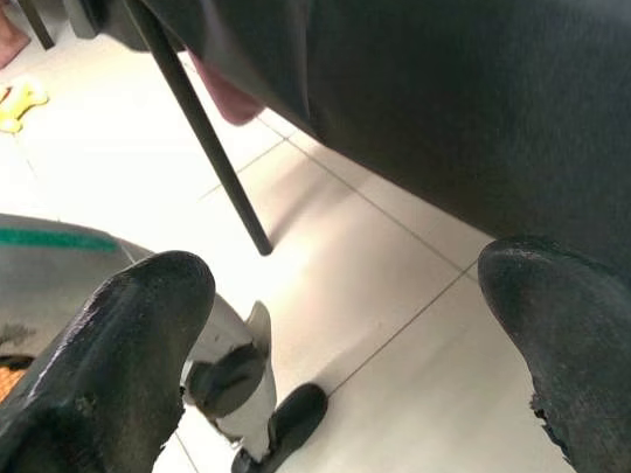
[INFO] more distant of the spot at column 359, row 270 / the spot at column 510, row 43: The spot at column 359, row 270.
[INFO] the spot at column 519, row 51 depth estimate: 11.9 centimeters.
[INFO] depth to the spot at column 102, row 355: 6.4 centimeters.
[INFO] lens-to-spot at column 539, row 242 distance: 8.8 centimeters.
[INFO] the spot at column 589, row 115-the spot at column 556, row 408 closer to camera: The spot at column 556, row 408.
[INFO] distance the spot at column 539, row 242 to the spot at column 359, row 270: 75.3 centimeters.
[INFO] 3D dist the spot at column 510, row 43 to the spot at column 589, row 115: 2.7 centimeters.
[INFO] distance from the spot at column 519, row 51 to the spot at column 556, row 408: 8.6 centimeters.
